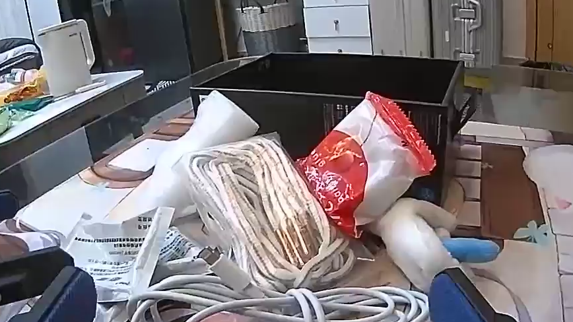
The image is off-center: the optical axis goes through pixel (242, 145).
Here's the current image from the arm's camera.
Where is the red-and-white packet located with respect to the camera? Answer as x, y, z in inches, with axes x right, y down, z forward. (2.0, 0.0, 7.4)
